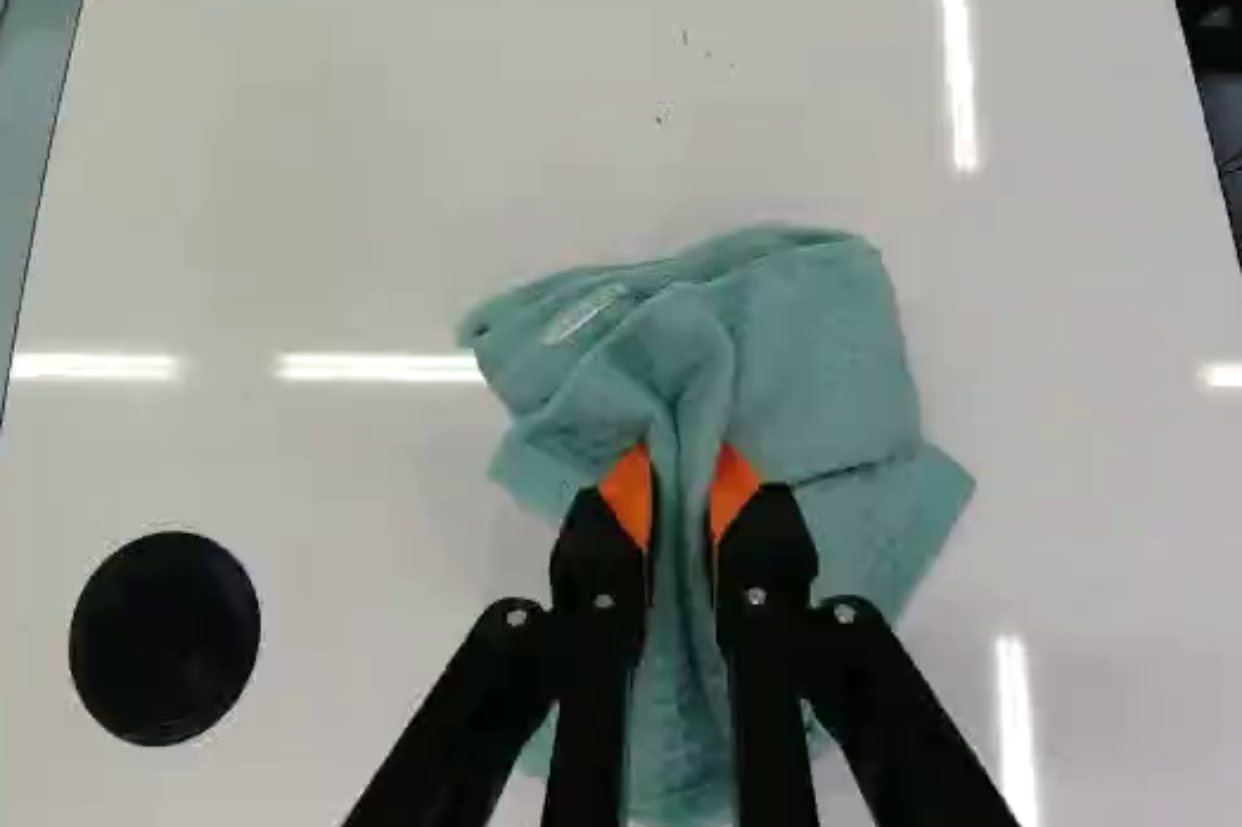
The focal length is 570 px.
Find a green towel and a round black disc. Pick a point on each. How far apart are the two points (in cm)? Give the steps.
Green towel: pixel (757, 337), depth: about 20.5 cm
Round black disc: pixel (167, 610), depth: about 24.9 cm
Difference in the image plane: about 28.3 cm
Depth difference = 24.9 - 20.5 = 4.4 cm
Total distance = sqrt(difference in the image plane^2 + depth difference^2) = sqrt(28.3^2 + 4.4^2) = 28.6 cm
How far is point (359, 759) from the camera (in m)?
0.24
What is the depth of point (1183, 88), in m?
0.29
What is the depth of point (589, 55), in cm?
29.5
